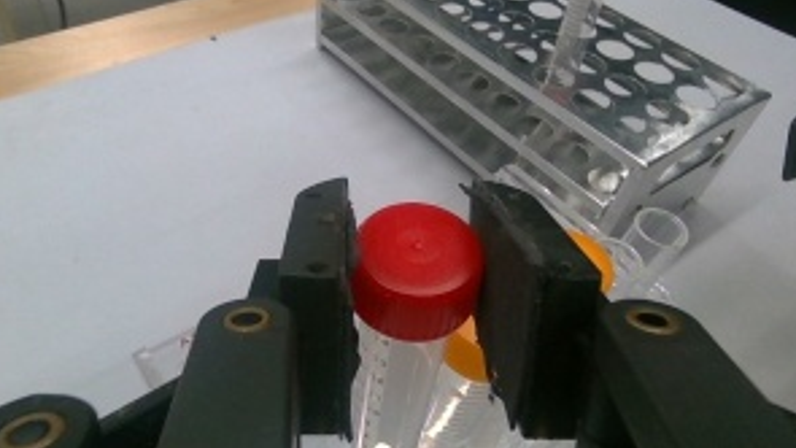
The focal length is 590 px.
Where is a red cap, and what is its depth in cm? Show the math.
Pixel: (416, 279)
Edge pixels: (359, 263), (479, 283)
Size in the image = √((479 − 359)² + (283 − 263)²) = 122 px
Real size ≈ 2.0 cm
Depth = focal length × real size ÷ size in the image = 590 × 2.0 ÷ 122 = 9.7 cm
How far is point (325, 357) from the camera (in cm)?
8.0
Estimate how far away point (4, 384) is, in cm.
23.3
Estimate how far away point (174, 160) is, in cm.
32.9
